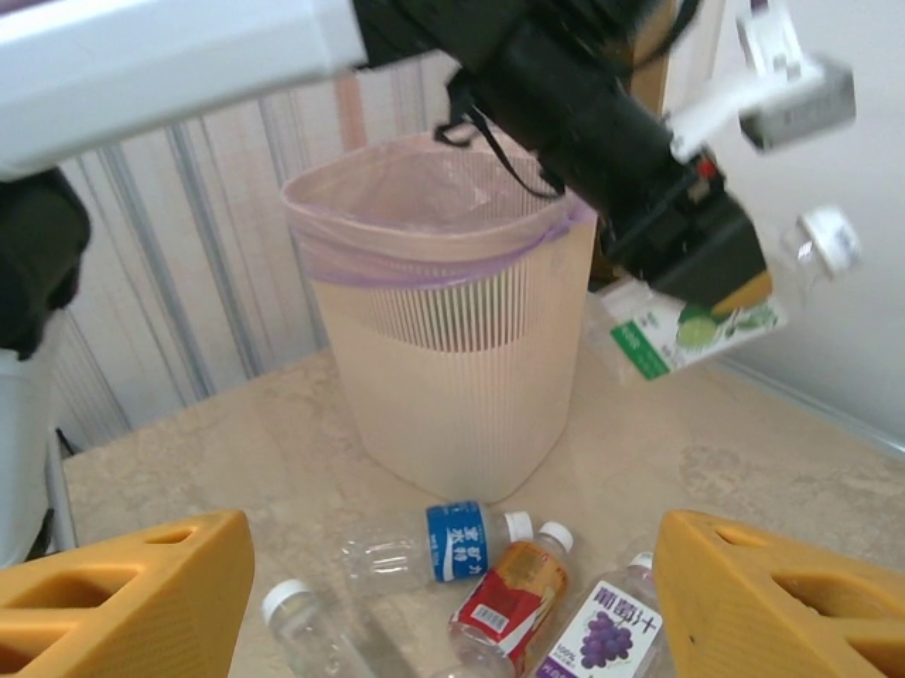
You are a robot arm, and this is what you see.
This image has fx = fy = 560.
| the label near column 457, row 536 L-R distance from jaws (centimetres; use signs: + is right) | 0.3 |
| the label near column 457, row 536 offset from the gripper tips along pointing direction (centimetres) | 26.5 |
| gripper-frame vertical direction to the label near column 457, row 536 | down |
